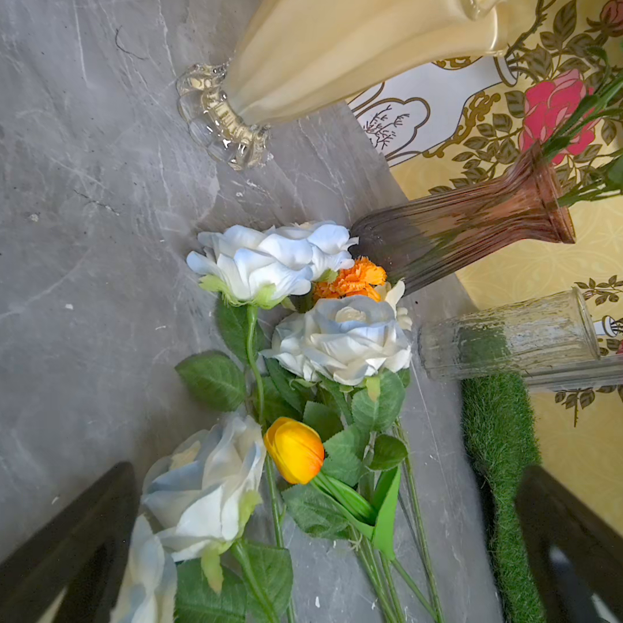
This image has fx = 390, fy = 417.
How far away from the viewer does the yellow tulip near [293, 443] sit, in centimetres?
25.6
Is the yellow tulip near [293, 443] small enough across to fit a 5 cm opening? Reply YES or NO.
YES
